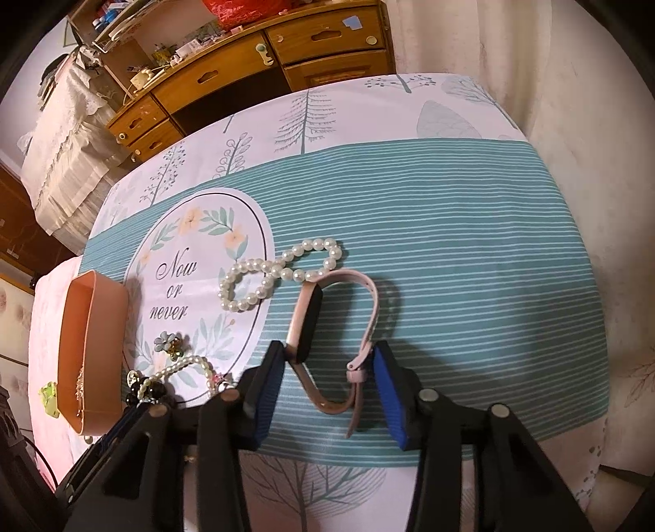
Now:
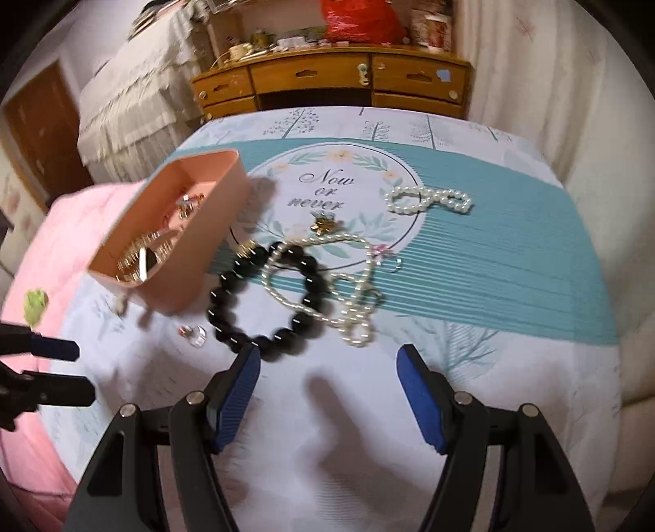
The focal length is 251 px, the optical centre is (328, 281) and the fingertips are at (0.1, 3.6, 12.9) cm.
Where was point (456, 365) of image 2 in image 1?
[312, 503]
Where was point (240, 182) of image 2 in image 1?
[112, 300]
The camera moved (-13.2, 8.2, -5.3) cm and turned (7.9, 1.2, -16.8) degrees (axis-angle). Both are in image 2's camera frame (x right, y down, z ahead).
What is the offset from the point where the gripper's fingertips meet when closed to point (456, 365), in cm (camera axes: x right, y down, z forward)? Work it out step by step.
In image 1: (312, 503)
Lens distortion: too large to triangulate
Estimated depth ≈ 13.9 cm
Right of the camera ≈ 8.1 cm
Down from the camera ≈ 5.3 cm
From the fingertips = (right, down, depth) - fingertips = (8.1, 5.3, 13.9) - (0.1, 3.6, 12.9) = (8.0, 1.7, 1.0) cm
Between the fingers? no
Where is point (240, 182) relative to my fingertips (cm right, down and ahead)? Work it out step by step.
In image 1: (112, 300)
Lens distortion: too large to triangulate
Estimated depth ≈ 22.5 cm
Right of the camera ≈ -8.7 cm
Down from the camera ≈ -9.9 cm
From the fingertips = (right, down, depth) - fingertips = (-8.7, -9.9, 22.5) - (0.1, 3.6, 12.9) = (-8.8, -13.5, 9.6) cm
Between the fingers? no
